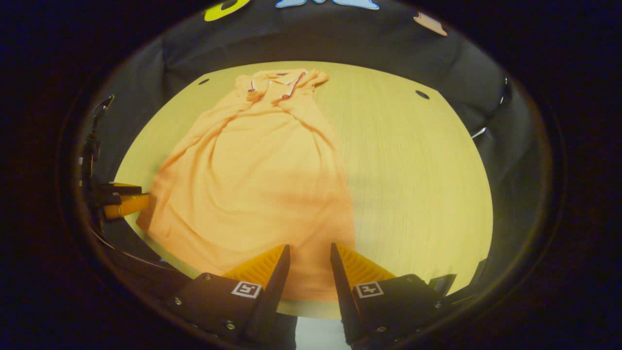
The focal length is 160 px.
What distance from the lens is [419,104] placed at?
311mm

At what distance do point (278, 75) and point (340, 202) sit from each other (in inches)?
17.30

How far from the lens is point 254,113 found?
0.255 meters

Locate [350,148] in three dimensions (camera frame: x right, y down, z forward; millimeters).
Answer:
(57, -51, 221)

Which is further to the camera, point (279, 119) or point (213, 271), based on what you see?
point (279, 119)

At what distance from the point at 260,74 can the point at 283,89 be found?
16.0 cm

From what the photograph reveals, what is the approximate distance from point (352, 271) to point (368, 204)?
107 mm

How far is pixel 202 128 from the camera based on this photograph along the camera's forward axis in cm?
22.7

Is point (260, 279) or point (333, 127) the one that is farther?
point (333, 127)

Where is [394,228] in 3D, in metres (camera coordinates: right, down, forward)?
(0.103, 0.069, 0.166)

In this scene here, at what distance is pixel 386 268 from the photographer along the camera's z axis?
0.143 m

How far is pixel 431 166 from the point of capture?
208mm

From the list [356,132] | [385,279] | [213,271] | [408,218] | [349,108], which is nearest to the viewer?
[385,279]

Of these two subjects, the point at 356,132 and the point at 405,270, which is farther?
the point at 356,132

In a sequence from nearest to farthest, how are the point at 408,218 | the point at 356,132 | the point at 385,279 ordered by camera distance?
1. the point at 385,279
2. the point at 408,218
3. the point at 356,132

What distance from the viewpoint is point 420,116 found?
0.278m

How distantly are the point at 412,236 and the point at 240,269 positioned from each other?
0.197 meters

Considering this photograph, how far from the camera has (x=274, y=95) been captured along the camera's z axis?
0.964 ft

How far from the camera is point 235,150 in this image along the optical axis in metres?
0.215

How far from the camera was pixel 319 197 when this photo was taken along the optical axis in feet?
0.603

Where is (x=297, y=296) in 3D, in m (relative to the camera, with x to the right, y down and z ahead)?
(-0.017, 0.149, 0.126)

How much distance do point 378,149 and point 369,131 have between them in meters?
0.047

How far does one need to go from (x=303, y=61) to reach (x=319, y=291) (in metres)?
0.749
